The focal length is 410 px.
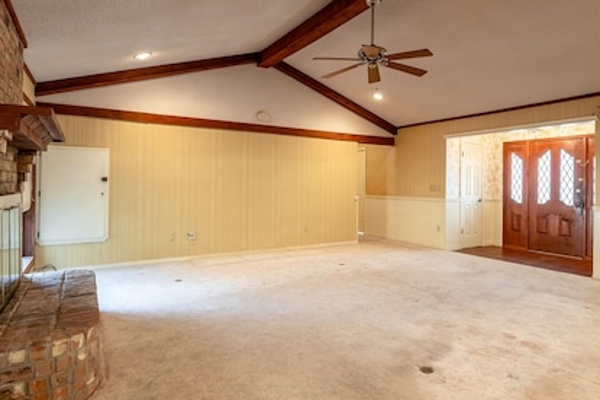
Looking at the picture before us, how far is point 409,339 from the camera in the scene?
3.13 meters

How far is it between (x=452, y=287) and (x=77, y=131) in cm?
535

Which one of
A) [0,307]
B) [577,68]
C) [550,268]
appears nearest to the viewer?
[0,307]

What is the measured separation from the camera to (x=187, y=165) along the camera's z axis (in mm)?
6596

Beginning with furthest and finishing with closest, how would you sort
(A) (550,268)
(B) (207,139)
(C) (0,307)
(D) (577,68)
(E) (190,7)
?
(B) (207,139) > (A) (550,268) > (D) (577,68) > (E) (190,7) > (C) (0,307)

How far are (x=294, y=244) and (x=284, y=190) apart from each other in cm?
101

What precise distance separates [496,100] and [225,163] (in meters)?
4.43

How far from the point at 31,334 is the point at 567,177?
7.65 metres

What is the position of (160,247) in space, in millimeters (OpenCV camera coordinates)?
(-2076, 704, 6440)

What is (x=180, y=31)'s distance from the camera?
14.5 feet

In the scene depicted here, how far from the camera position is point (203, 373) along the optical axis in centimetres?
270

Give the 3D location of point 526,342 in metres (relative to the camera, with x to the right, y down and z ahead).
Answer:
(1.75, 1.09, 2.98)

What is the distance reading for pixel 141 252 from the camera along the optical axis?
6.33 meters

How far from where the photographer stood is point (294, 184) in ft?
24.7

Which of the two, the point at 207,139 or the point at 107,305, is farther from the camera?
the point at 207,139

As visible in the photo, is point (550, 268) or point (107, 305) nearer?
point (107, 305)

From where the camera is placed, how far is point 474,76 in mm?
5410

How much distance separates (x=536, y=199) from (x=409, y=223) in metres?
2.46

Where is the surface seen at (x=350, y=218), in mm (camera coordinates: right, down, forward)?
(1044, 358, 8171)

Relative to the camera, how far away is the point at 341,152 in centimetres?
795

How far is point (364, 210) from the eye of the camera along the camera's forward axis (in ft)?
31.5

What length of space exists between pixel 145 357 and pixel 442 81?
5.19 m

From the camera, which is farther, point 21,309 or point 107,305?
point 107,305
